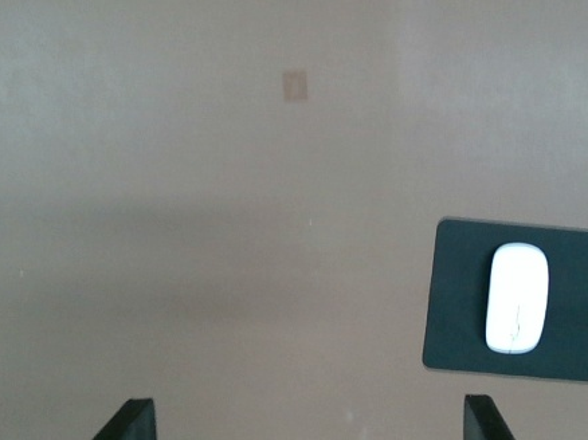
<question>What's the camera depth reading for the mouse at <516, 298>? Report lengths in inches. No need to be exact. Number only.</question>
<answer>20</answer>
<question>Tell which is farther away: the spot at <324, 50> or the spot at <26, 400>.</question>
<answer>spot at <26, 400></answer>
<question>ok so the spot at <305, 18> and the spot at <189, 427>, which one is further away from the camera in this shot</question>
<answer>spot at <189, 427></answer>
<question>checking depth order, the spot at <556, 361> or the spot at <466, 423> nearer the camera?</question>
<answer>spot at <466, 423></answer>
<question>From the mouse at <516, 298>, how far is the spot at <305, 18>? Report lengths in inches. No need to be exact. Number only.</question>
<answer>14</answer>
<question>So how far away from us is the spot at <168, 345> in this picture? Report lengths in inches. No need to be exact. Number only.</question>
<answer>22</answer>
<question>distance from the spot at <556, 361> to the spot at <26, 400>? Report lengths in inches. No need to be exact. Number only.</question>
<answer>23</answer>
